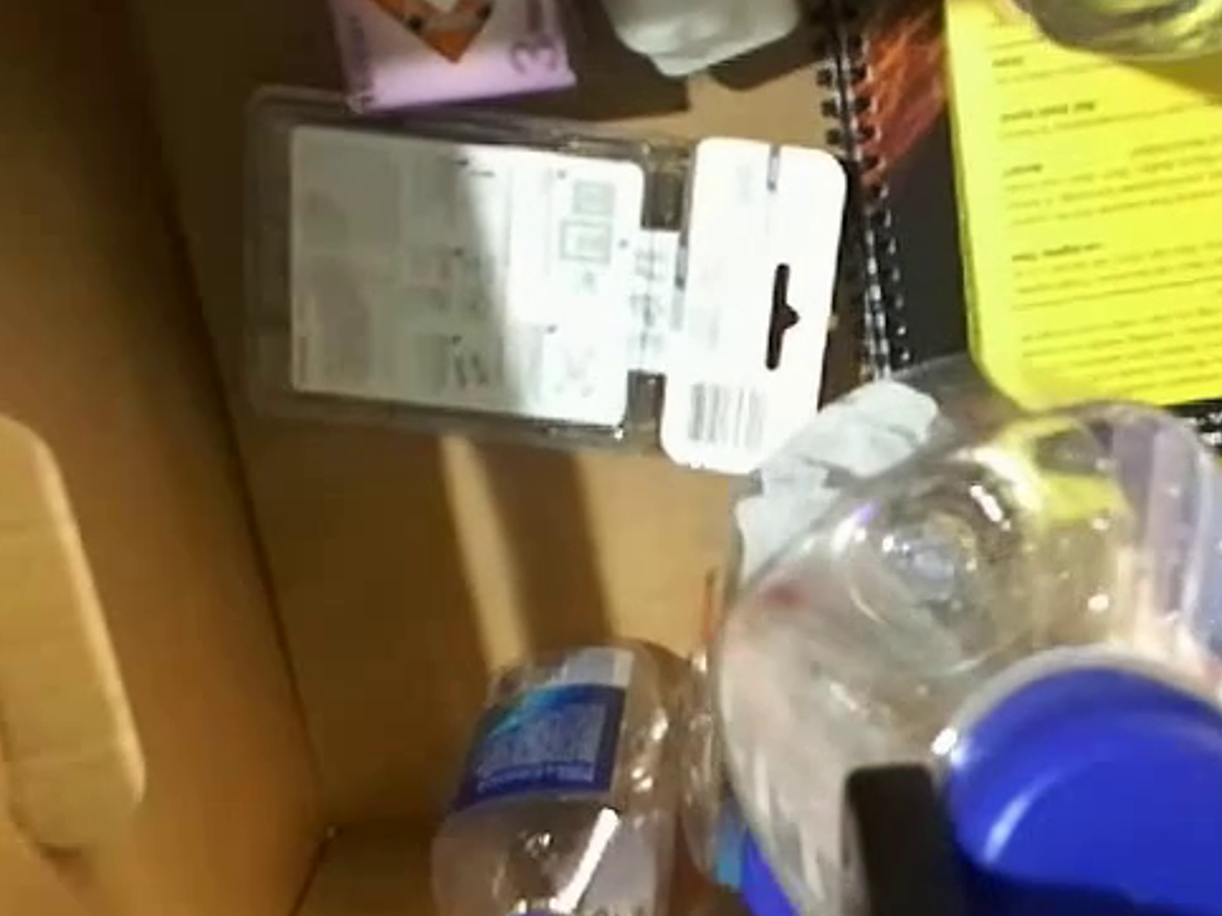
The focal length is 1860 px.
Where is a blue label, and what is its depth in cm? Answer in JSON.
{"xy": [550, 737], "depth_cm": 55.4}
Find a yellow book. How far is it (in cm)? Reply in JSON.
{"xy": [1213, 193], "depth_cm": 53.2}
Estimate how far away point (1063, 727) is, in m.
0.155
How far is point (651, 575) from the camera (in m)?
0.622
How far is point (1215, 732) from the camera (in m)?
0.156
